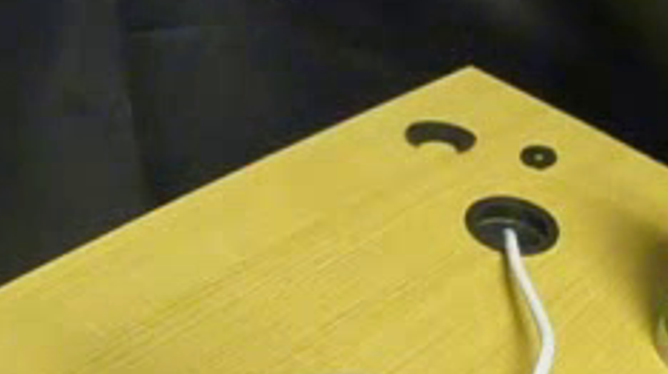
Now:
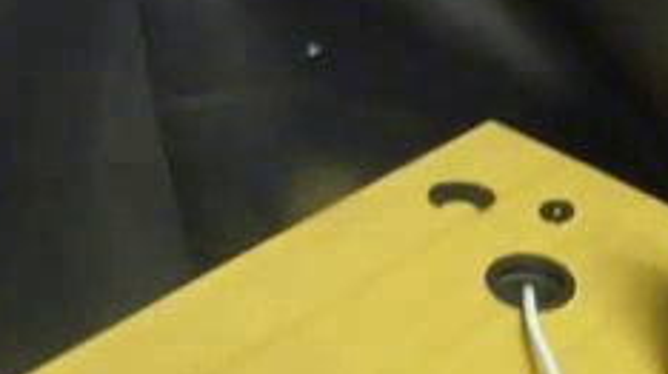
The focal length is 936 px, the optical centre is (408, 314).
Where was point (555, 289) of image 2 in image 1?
[537, 234]
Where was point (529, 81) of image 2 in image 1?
[512, 28]
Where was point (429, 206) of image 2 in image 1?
[406, 145]
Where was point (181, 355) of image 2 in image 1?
[144, 285]
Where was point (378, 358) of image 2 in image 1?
[353, 296]
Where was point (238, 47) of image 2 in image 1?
out of view
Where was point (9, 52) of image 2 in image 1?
out of view
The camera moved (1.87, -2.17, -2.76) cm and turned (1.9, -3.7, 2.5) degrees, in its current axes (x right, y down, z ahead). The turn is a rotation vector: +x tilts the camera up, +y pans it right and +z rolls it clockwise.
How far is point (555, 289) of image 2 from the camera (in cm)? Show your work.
Same point in image 1: (537, 234)
Lens distortion: too large to triangulate
Depth by eye ≈ 56.9 cm
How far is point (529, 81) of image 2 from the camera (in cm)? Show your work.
Same point in image 1: (512, 28)
Lens distortion: too large to triangulate
Depth by eye ≈ 72.6 cm
